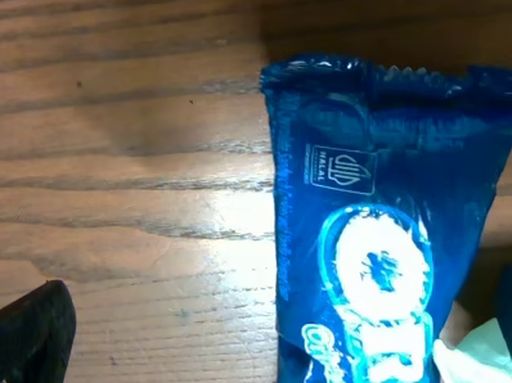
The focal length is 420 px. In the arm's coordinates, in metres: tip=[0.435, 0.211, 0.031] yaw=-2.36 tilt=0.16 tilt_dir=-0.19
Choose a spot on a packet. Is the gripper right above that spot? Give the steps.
Packet: at (382, 246)
Where the gripper would land: (279, 264)
Error right in the picture ≈ 0.025 m
Error up in the picture ≈ 0.011 m
Picture right, in the arm's axes = (cos(yaw), sin(yaw)) = (cos(-2.36), sin(-2.36)) = (-0.710, -0.704)
Picture up, in the arm's axes = (-sin(yaw), cos(yaw)) = (0.704, -0.710)
Move = error right · picture right + error up · picture up = 0.025 · (-0.710, -0.704) + 0.011 · (0.704, -0.710) = (-0.010, -0.025) m
New position = tip + move = (0.435, 0.211) + (-0.010, -0.025) = (0.425, 0.186) m
Distance to move = √((-0.010)² + (-0.025)²) = 0.027 m
Lined up (within 0.02 m)? 0.027 ≥ 0.02, so no
